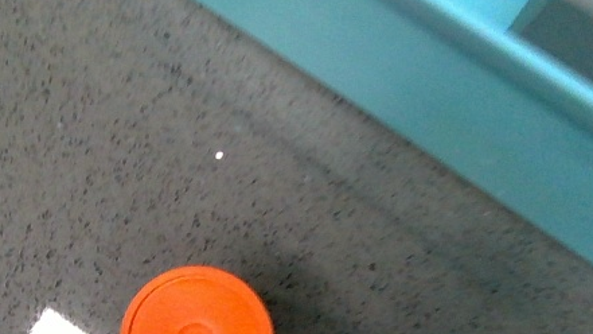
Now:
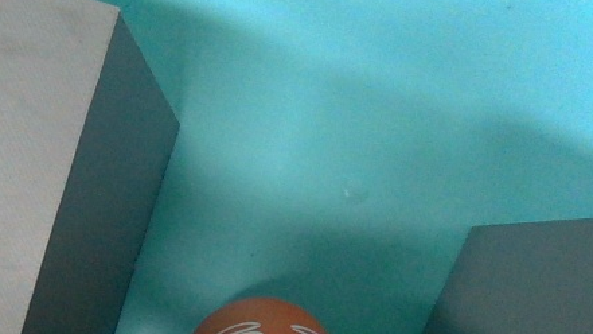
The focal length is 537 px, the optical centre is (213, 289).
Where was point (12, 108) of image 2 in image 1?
out of view
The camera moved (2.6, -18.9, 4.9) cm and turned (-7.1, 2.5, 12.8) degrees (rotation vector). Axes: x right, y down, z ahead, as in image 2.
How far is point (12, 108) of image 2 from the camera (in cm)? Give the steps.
Same point in image 1: out of view, so can't triangulate
Depth by eye ≈ 8.5 cm
